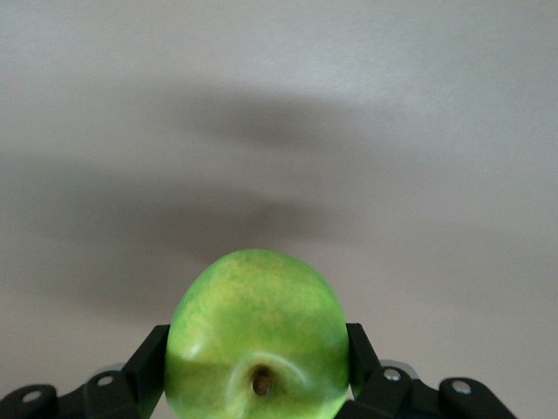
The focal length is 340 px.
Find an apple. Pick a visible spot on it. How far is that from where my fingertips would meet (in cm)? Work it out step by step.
Where the fingertips would meet: pixel (258, 333), depth ≈ 16.4 cm
Apple: pixel (258, 340), depth ≈ 12.2 cm
Ahead = object depth - fingertip depth = 12.2 - 16.4 = -4.2 cm
Right of the fingertips ≈ 0.3 cm
Down from the fingertips ≈ -1.3 cm
Straight-line distance = sqrt(ahead^2 + right^2 + down^2) = sqrt((-4.2)^2 + 0.3^2 + (-1.3)^2) = 4.4 cm
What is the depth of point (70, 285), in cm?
35.0
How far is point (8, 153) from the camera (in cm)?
30.9
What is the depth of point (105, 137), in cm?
29.7
